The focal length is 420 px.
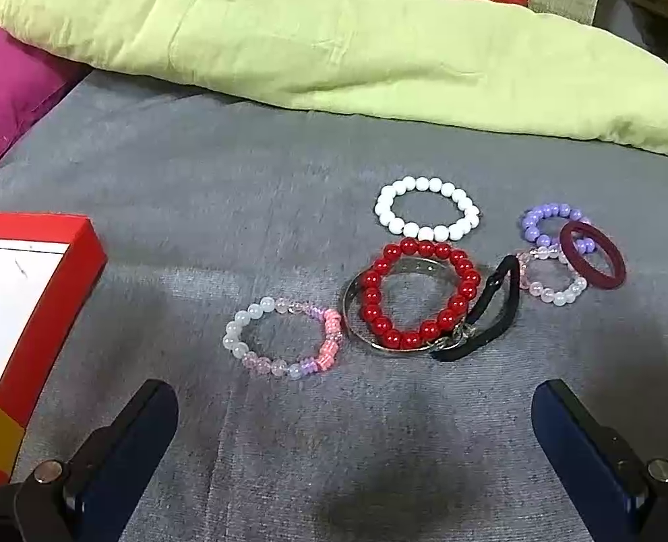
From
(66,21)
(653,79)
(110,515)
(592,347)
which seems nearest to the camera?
(110,515)

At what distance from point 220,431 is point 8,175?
0.311 m

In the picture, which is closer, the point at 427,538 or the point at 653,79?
the point at 427,538

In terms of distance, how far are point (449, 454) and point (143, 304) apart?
16.8cm

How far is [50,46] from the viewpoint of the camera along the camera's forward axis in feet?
1.015

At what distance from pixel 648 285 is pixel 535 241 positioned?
88mm

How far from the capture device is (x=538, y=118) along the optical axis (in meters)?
0.347

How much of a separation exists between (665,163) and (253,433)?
491mm

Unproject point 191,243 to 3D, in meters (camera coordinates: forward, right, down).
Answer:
(0.239, -0.086, -0.016)

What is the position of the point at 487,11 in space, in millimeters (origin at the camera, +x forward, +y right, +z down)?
(376, 170, -293)

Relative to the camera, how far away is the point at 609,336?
188 mm

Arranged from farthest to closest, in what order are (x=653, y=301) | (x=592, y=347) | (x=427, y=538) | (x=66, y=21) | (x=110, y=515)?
(x=66, y=21) → (x=653, y=301) → (x=592, y=347) → (x=427, y=538) → (x=110, y=515)

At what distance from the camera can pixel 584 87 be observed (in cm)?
34.2

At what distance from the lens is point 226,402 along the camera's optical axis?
0.169 m

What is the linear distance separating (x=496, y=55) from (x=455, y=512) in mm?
407

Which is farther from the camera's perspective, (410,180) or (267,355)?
(410,180)

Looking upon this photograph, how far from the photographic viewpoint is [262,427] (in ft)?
0.528

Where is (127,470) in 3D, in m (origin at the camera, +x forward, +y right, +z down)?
(0.077, -0.047, 0.045)

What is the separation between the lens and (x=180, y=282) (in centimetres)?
21.8

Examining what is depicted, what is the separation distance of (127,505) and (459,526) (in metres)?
0.117

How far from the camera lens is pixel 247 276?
0.222m

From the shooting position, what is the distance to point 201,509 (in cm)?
13.4

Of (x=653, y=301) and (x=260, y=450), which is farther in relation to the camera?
(x=653, y=301)
